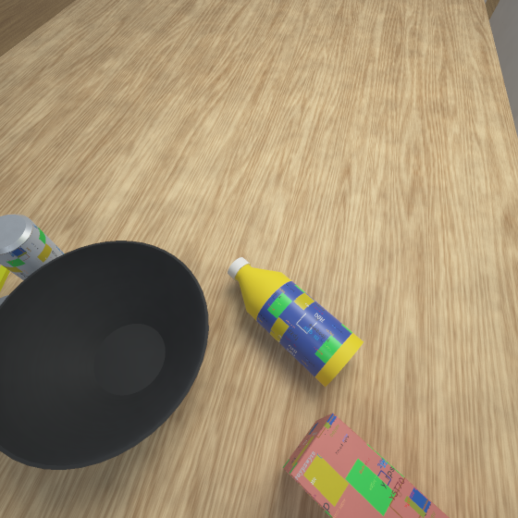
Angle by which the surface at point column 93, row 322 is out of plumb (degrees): 43
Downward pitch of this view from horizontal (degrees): 59
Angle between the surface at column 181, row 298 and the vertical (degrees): 34
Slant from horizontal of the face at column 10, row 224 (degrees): 0
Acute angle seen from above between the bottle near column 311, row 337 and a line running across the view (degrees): 45
